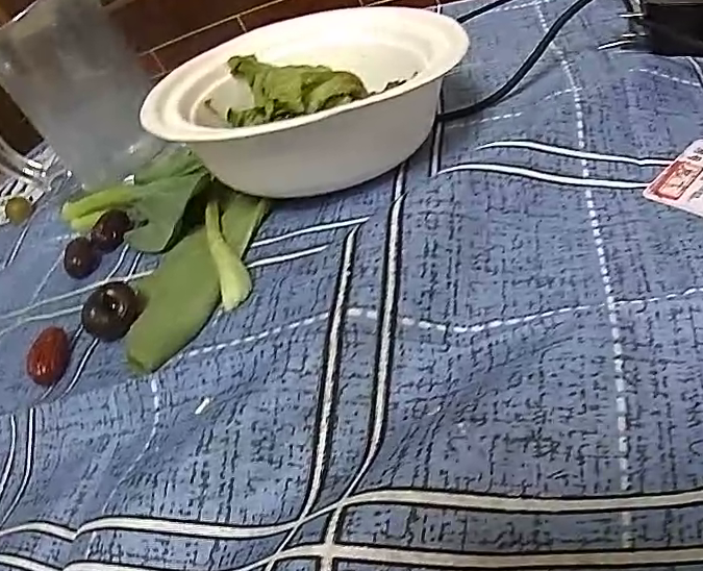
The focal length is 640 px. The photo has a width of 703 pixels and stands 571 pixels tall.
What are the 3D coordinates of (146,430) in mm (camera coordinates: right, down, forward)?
(-71, 48, 209)

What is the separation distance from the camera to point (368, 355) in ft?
0.654

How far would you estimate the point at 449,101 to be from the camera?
1.079 feet

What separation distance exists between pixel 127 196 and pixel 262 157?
5.36 inches

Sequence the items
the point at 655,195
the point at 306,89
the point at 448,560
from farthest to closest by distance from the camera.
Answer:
1. the point at 306,89
2. the point at 655,195
3. the point at 448,560

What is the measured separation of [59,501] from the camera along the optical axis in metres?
0.201

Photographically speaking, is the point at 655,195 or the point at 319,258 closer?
the point at 655,195

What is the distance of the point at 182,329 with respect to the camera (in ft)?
0.819

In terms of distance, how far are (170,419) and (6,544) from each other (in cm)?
7.9

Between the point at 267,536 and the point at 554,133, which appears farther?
the point at 554,133

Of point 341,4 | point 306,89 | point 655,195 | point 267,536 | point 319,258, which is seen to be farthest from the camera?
point 341,4

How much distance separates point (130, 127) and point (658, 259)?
1.040 ft

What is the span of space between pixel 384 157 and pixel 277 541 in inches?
6.76

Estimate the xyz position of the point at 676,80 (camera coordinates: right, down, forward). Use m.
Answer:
(0.159, -0.114, 0.284)

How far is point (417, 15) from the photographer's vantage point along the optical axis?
0.312m

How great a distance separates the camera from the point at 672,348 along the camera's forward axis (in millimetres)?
165

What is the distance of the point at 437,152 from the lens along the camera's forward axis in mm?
290

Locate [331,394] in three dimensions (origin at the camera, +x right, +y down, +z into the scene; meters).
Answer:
(-0.006, 0.033, 0.192)

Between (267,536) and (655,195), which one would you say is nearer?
(267,536)

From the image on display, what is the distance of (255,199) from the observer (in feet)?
1.012

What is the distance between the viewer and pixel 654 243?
0.659ft

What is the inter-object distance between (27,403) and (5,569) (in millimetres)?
102

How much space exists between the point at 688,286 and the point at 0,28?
0.397 meters
